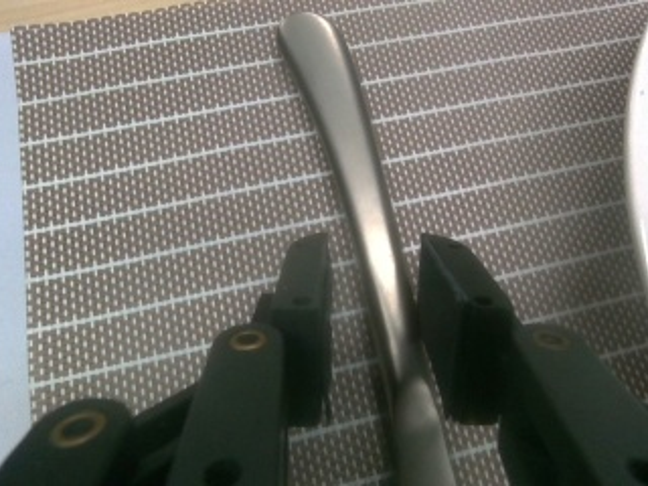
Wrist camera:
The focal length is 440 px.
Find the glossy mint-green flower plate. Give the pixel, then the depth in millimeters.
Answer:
Not in view
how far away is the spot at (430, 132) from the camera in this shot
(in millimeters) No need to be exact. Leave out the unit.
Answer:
124
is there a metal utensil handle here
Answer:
Yes
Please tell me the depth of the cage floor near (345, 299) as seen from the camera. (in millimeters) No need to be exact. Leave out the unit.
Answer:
No cage floor visible
